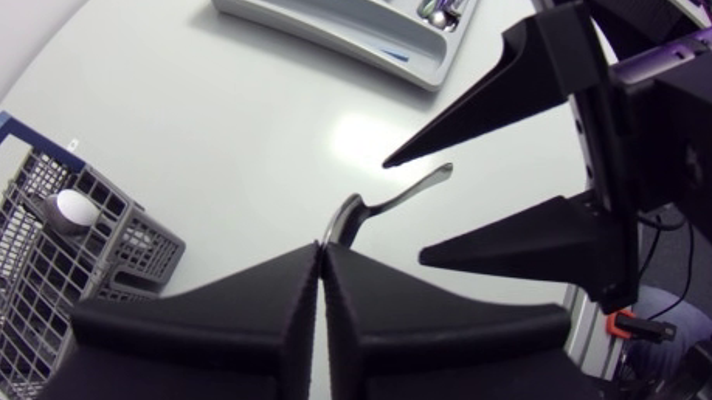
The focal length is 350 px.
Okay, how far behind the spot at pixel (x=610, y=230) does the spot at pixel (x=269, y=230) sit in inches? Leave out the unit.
8.8
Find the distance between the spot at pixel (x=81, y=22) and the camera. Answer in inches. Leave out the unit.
16.7
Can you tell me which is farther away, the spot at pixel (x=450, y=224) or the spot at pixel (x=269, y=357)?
spot at pixel (x=450, y=224)
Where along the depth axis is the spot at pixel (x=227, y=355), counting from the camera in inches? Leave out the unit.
1.7
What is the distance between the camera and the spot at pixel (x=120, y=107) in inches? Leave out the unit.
14.5
